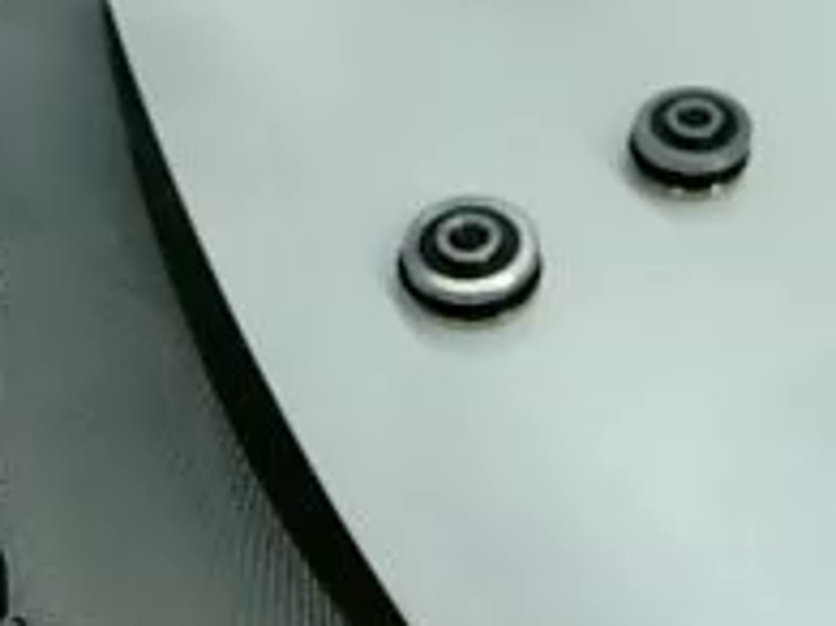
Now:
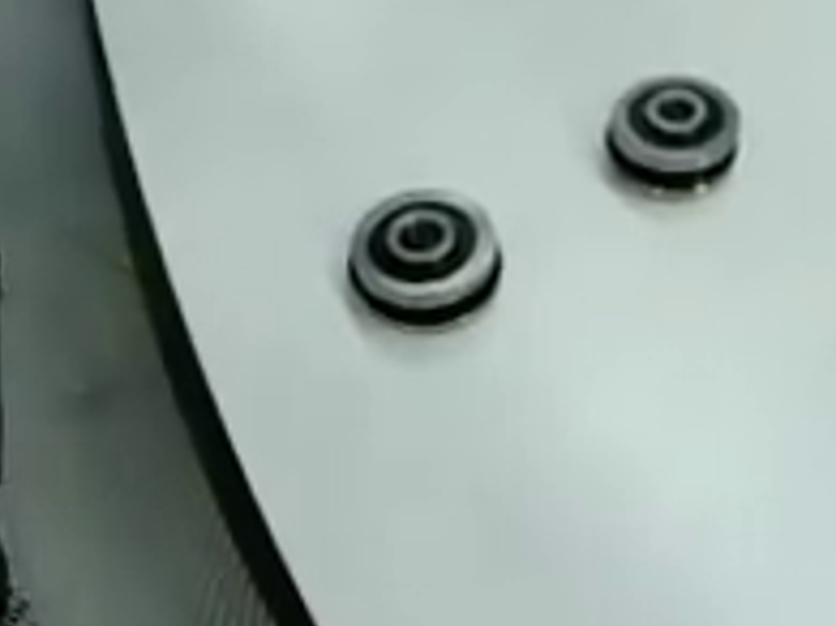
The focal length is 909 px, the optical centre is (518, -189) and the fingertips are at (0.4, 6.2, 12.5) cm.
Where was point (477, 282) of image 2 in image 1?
[521, 280]
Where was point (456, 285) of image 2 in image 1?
[502, 282]
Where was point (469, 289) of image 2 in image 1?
[513, 286]
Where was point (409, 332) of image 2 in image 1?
[457, 326]
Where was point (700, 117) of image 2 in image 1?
[717, 124]
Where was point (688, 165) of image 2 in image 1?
[705, 167]
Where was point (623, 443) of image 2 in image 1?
[663, 427]
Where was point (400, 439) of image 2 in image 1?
[456, 426]
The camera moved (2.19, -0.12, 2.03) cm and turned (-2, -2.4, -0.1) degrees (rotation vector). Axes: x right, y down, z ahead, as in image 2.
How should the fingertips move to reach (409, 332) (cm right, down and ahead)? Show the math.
Match in image 1: (457, 326)
Lens distortion: too large to triangulate
Depth ≈ 22.4 cm
Right of the camera ≈ -3.0 cm
Down from the camera ≈ 14.6 cm
Offset = (right, down, depth) - fingertips = (-3.0, 14.6, 22.4) - (0.4, 6.2, 12.5) = (-3.4, 8.4, 9.9) cm
Would closing now pinch that exact spot? no
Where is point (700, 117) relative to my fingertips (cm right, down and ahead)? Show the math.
Match in image 1: (717, 124)
Lens distortion: significant, but it mostly cancels in the depth
With the camera's turn undone = (717, 124) rotated by (2, 2.4, 0.1) degrees = (754, 92)
Disparity in x = 754 - 700 = 54 px
Pixels from centre = 754 - 518 = 236 px
Depth = (focal length × move right - pixels from centre × move ahead) / disparity = (909 × 2.19 - 236 × 2.03) / 54 = (1990.71 - 479.08) / 54 = 1511.63 / 54 = 28.0 cm
Right of the camera ≈ 6.0 cm
Down from the camera ≈ 10.0 cm
Offset = (right, down, depth) - fingertips = (6.0, 10.0, 28.0) - (0.4, 6.2, 12.5) = (5.6, 3.8, 15.5) cm
Would closing now pinch that exact spot? no
